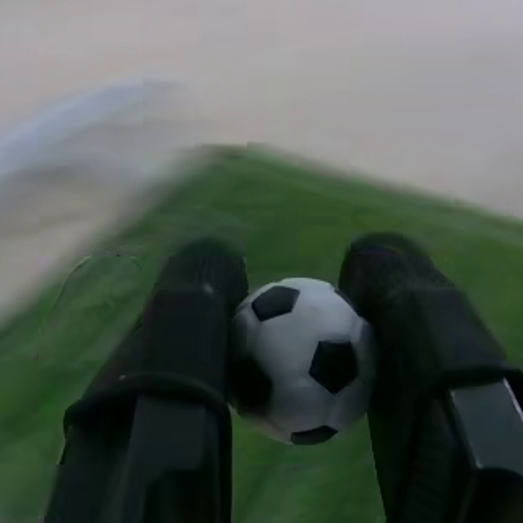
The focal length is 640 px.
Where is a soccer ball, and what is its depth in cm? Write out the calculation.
Position in the image: (302, 356)
Edge pixels: (301, 444), (307, 279)
Apparent size = √((307 - 301)² + (444 - 279)²) = 165 px
Physical size ≈ 2.1 cm
Distance from the camera = focal length × physical size / apparent size = 640 × 2.1 / 165 = 8.1 cm
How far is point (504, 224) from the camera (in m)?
0.248
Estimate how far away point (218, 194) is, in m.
0.279
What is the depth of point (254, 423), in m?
0.082
